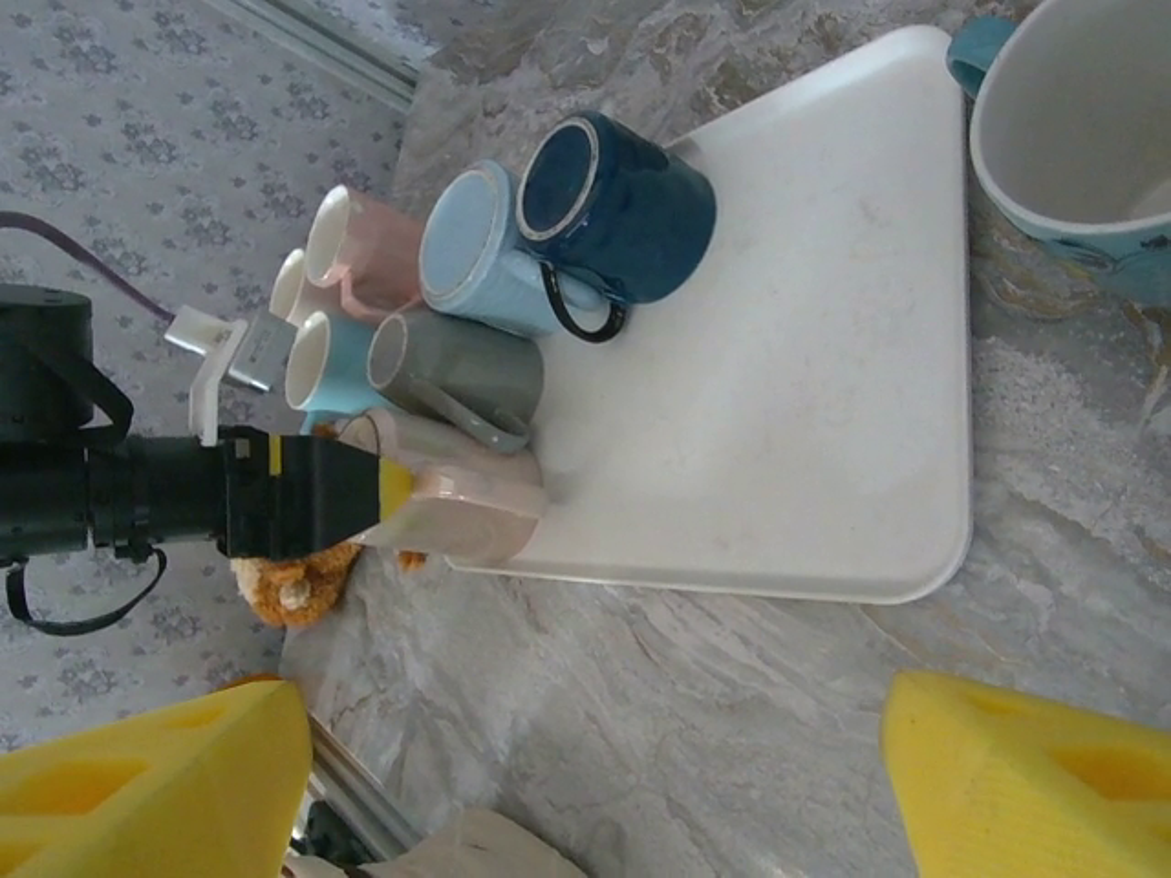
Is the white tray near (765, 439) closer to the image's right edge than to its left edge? yes
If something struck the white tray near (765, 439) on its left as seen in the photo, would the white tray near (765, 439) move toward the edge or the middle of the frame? the edge
